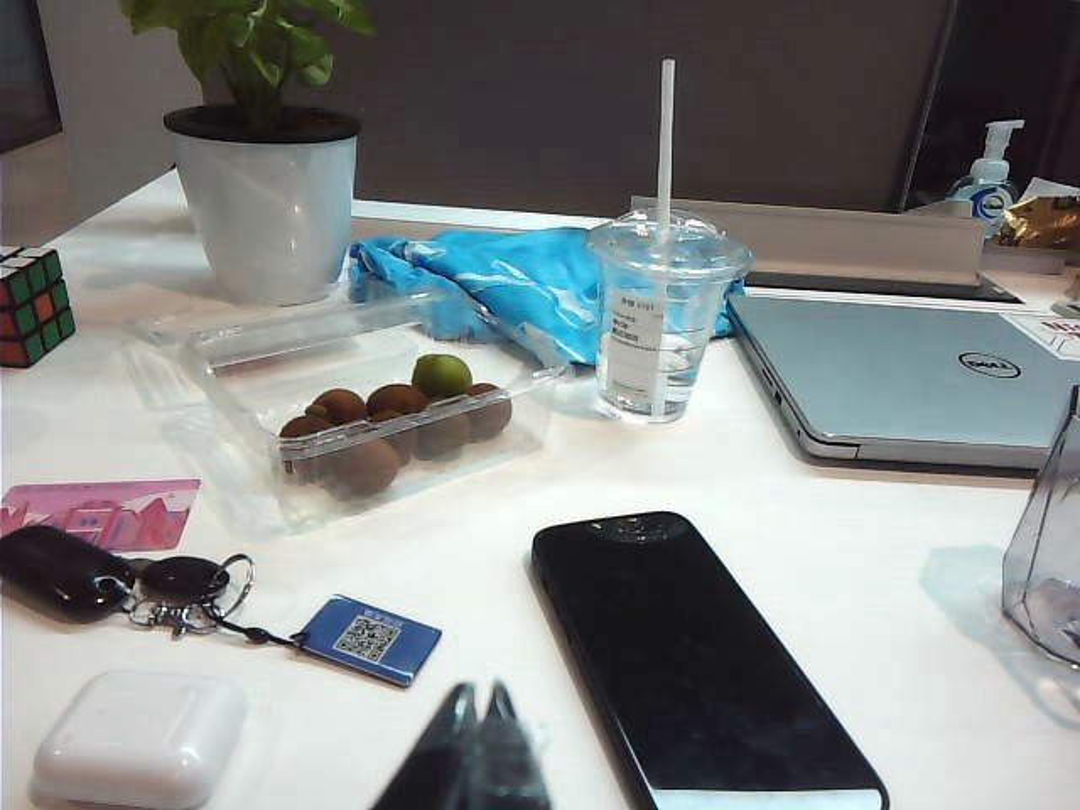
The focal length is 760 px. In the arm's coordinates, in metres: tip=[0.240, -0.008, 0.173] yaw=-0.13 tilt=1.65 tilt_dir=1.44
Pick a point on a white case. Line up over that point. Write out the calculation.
White case: at (140, 736)
Where the gripper would land: below the picture
Gap right in the picture ≈ -0.109 m
Gap up in the picture ≈ 0.099 m
Picture right, in the arm's axes = (cos(yaw), sin(yaw)) = (cos(-0.13), sin(-0.13)) = (0.992, -0.130)
Picture up, in the arm's axes = (-sin(yaw), cos(yaw)) = (0.130, 0.992)
Move = gap right · picture right + gap up · picture up = -0.109 · (0.992, -0.130) + 0.099 · (0.130, 0.992) = (-0.095, 0.112) m
Goal = tip + move = (0.240, -0.008) + (-0.095, 0.112) = (0.145, 0.104) m
Length of the move = √((-0.095)² + 0.112²) = 0.147 m
Lined up to begin with (within 0.02 m)? 0.147 ≥ 0.02, so no
